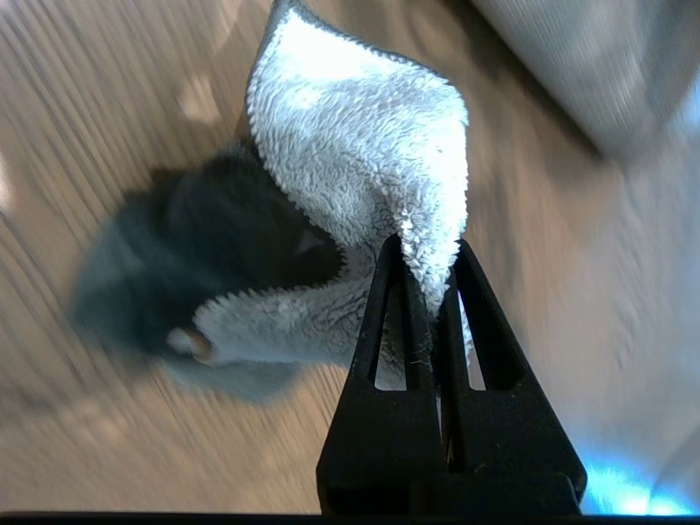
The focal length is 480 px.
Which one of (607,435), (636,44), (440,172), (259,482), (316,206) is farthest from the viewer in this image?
(607,435)

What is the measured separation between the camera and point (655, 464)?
1.993ft

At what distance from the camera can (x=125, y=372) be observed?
251mm

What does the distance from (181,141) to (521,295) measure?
0.859 ft

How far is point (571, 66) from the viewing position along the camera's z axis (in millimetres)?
249

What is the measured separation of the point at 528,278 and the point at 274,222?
0.684ft

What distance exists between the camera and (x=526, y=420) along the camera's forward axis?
0.246ft

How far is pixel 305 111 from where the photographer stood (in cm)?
15.2

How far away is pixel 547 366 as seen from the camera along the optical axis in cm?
41.0

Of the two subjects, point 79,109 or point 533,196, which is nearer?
point 79,109

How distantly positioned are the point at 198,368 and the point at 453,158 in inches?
7.75

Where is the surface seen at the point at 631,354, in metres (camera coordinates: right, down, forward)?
(0.298, 0.098, 0.477)

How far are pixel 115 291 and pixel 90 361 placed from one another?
0.040 meters

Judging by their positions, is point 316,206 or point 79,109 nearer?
point 316,206

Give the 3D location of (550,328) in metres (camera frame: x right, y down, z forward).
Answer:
(0.172, 0.056, 0.390)

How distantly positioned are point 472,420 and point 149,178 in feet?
0.626

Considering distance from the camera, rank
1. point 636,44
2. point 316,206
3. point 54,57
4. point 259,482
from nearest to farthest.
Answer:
1. point 316,206
2. point 54,57
3. point 636,44
4. point 259,482

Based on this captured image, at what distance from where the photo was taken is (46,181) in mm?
203

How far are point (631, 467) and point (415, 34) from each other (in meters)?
0.602

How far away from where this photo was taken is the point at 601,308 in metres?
0.420

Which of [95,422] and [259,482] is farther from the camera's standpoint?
[259,482]

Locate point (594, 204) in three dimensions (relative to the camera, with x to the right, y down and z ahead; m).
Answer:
(0.196, -0.046, 0.365)

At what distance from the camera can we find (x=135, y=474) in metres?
0.278
